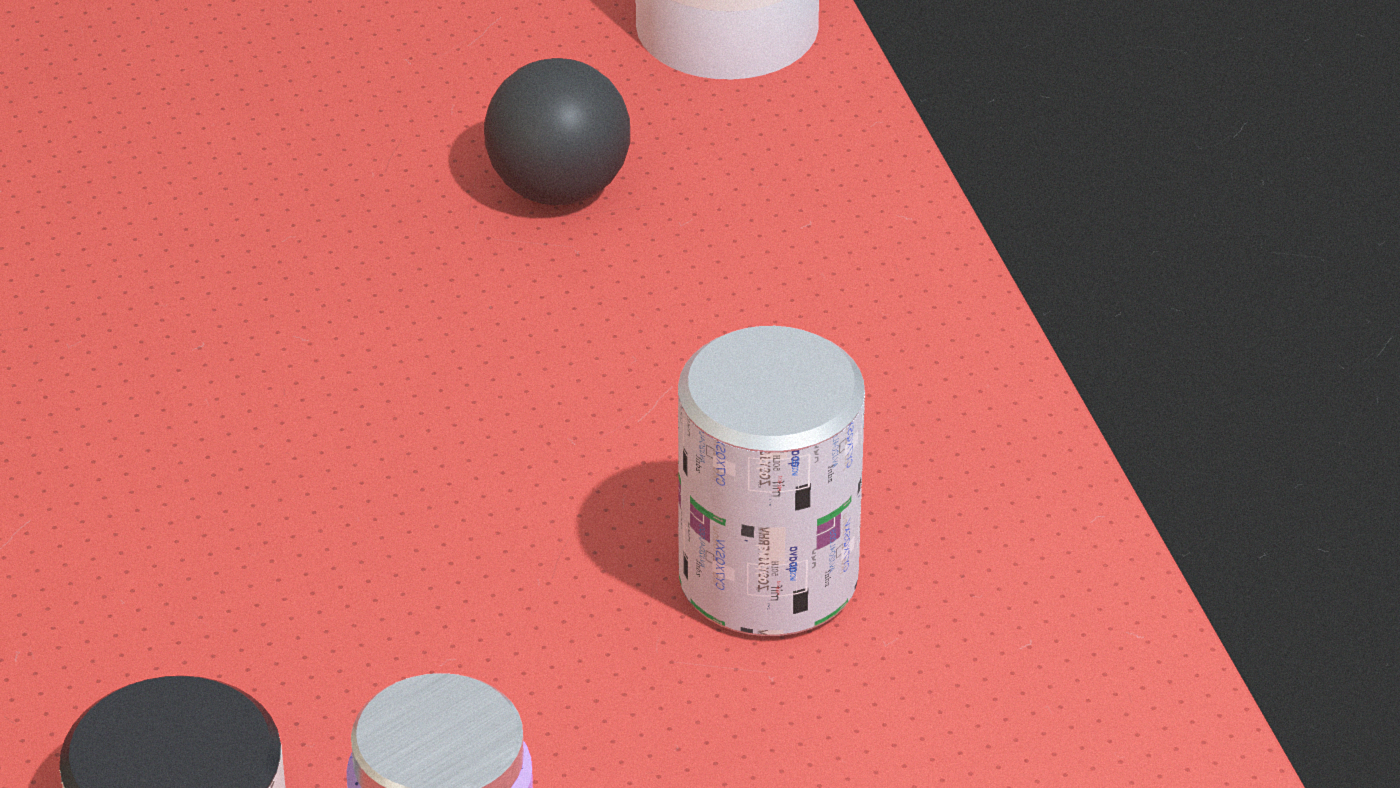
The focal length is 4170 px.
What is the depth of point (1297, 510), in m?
3.131
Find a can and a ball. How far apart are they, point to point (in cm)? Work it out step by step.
Can: at (770, 479), depth ≈ 163.3 cm
Ball: at (557, 131), depth ≈ 185.8 cm
Difference in the image plane ≈ 17.6 cm
Depth difference = 185.8 - 163.3 = 22.5 cm
Distance = √(difference in the image plane² + depth difference²) = √(17.6² + 22.5²) = 28.6 cm
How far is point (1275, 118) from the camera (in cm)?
348.8
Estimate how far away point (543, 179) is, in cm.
186.7
